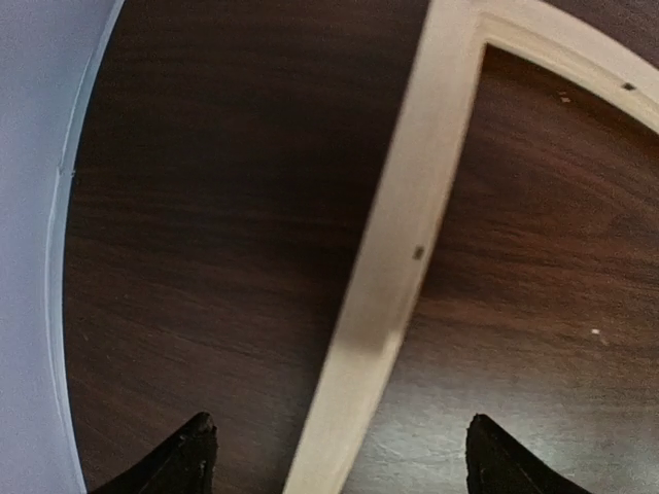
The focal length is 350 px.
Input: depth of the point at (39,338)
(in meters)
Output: 0.153 m
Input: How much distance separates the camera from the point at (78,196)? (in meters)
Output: 0.147 m
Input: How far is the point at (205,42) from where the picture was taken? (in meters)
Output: 0.135 m
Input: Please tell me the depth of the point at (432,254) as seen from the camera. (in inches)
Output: 5.4 in
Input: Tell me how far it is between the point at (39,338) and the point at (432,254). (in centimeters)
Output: 22.7 cm
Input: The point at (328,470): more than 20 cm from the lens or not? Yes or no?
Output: No
